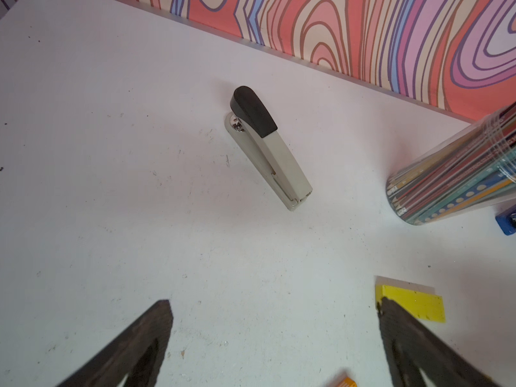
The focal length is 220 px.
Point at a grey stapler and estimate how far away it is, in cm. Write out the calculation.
Position in the image: (249, 123)
Opposite edges: (231, 98), (305, 199)
Size in pixels = √((305 − 231)² + (199 − 98)²) = 125 px
Real size ≈ 13.9 cm
Depth = focal length × real size / size in pixels = 220 × 13.9 / 125 = 24.5 cm
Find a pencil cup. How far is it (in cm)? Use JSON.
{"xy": [473, 172], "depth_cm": 22.2}
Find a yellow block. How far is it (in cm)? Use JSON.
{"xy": [423, 305], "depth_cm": 26.2}
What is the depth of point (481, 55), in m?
0.370
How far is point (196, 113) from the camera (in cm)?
29.1
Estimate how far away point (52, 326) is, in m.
0.184
